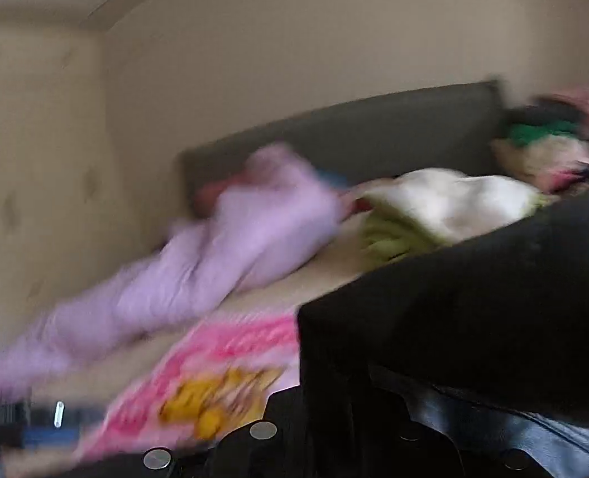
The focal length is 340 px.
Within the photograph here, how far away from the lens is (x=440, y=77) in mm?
1790

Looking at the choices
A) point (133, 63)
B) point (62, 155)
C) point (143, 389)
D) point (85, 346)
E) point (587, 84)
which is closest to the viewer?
point (143, 389)

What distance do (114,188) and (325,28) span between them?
205.3 centimetres

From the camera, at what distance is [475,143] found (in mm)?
1642

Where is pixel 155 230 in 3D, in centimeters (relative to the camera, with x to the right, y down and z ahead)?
(-115.4, -9.6, 268.5)

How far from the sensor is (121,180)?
105.45 inches

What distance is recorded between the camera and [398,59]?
1841 millimetres

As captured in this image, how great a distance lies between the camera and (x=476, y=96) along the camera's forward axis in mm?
1612

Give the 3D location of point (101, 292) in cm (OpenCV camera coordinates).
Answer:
(-55.8, 13.5, 86.7)

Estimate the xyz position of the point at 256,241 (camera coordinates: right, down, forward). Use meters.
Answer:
(-0.106, 0.007, 0.954)

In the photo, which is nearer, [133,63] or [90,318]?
[90,318]

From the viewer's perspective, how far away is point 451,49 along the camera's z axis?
1.720m

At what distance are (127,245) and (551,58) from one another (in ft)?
11.380

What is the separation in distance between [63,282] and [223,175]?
4.479 ft

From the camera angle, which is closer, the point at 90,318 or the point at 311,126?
the point at 90,318

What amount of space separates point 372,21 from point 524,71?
3.290ft

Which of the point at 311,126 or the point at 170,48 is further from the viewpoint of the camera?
the point at 170,48

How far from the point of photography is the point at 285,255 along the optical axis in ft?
3.359

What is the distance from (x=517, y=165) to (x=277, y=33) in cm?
169.1

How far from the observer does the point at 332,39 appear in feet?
6.309

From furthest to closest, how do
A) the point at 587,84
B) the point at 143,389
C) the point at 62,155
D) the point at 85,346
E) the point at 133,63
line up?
the point at 133,63 > the point at 62,155 > the point at 587,84 > the point at 85,346 > the point at 143,389

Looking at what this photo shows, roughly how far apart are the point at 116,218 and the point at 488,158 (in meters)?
2.747

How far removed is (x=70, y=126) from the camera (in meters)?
2.189
